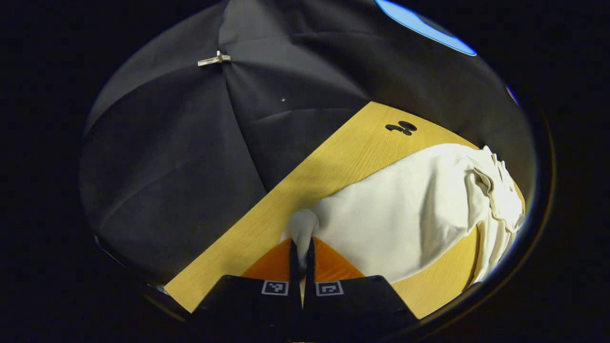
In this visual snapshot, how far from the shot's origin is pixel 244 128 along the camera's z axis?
0.436 meters

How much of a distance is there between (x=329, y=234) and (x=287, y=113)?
46.3 centimetres

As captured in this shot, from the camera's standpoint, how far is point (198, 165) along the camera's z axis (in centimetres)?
38.4

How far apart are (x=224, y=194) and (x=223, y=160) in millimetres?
140

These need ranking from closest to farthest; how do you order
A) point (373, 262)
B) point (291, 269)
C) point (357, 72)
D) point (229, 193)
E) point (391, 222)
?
point (291, 269)
point (373, 262)
point (391, 222)
point (357, 72)
point (229, 193)

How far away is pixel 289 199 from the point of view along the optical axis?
206 millimetres

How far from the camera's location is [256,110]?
429mm

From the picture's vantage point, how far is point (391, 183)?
0.646ft

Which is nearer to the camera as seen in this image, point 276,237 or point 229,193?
point 276,237

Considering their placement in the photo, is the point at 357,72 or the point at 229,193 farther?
the point at 229,193

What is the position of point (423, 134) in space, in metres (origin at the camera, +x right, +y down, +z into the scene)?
(0.308, -0.120, 0.296)

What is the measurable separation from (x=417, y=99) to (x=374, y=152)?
31.8cm

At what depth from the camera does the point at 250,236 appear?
0.539 ft

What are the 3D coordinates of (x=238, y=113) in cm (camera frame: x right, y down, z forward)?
(-20.3, -21.5, 40.2)

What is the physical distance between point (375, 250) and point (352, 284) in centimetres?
9.6

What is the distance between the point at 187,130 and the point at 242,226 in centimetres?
36.5

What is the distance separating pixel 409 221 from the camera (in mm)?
157

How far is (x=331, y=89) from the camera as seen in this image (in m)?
0.431

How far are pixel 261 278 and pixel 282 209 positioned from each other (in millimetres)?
125

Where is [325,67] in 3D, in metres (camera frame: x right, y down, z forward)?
(0.064, -0.389, 0.370)

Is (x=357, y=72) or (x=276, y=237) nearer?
(x=276, y=237)

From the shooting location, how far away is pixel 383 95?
398 millimetres

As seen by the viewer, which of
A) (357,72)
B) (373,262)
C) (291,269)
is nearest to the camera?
(291,269)
